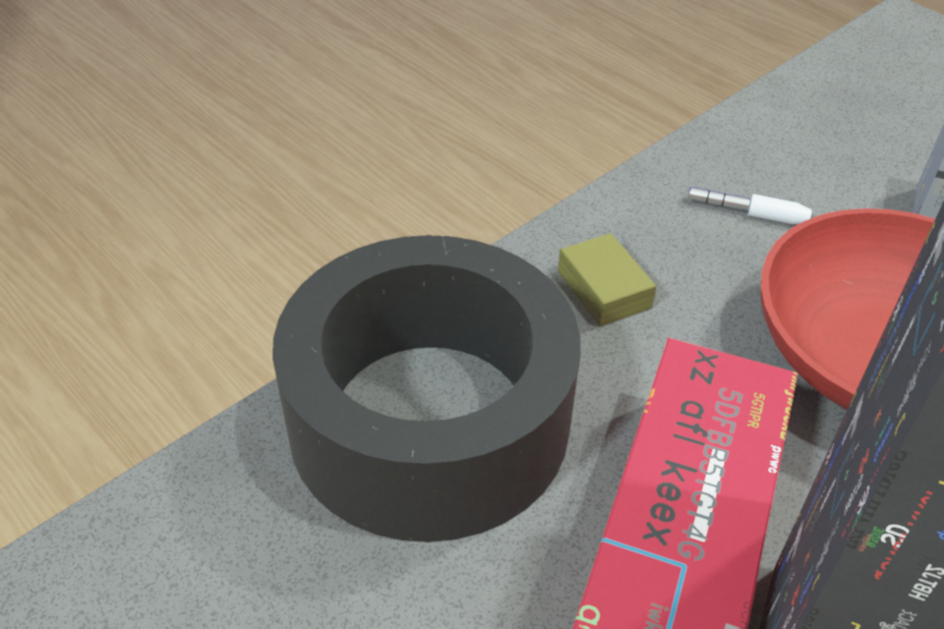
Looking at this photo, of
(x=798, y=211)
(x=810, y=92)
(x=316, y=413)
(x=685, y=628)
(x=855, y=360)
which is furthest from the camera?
(x=810, y=92)

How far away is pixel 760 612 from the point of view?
1.092 ft

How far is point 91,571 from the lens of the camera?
1.115 ft

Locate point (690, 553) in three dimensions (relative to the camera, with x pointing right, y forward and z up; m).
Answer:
(0.068, 0.304, -0.074)

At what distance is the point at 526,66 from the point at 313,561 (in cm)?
199.0

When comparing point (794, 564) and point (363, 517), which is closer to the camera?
point (794, 564)

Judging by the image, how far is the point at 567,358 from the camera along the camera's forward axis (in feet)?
1.14

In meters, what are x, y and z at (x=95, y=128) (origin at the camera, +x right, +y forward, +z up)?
(-0.776, 2.032, 0.385)

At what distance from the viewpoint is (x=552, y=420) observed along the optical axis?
1.092ft

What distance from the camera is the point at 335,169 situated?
76.67 inches

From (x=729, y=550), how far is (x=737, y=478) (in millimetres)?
28

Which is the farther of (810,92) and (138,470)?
(810,92)

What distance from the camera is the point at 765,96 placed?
1.799 feet

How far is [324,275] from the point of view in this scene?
375 mm

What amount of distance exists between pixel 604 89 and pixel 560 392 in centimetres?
191.0

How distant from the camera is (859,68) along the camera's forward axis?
570mm

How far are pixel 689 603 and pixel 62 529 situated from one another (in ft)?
0.72
